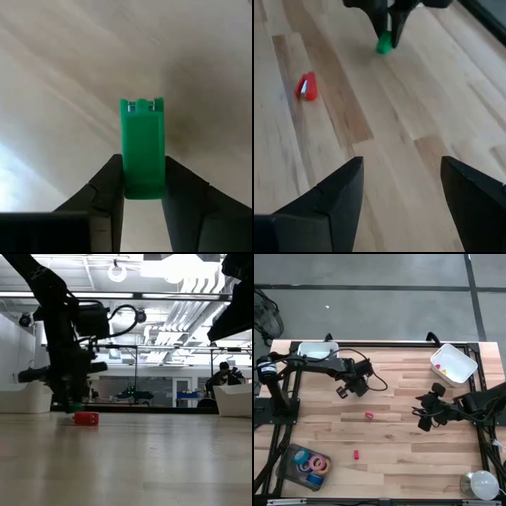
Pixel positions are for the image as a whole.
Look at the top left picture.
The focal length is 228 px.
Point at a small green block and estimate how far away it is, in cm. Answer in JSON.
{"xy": [143, 147], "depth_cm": 8.5}
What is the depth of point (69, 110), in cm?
11.9
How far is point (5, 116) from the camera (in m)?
0.129
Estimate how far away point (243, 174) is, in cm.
11.1
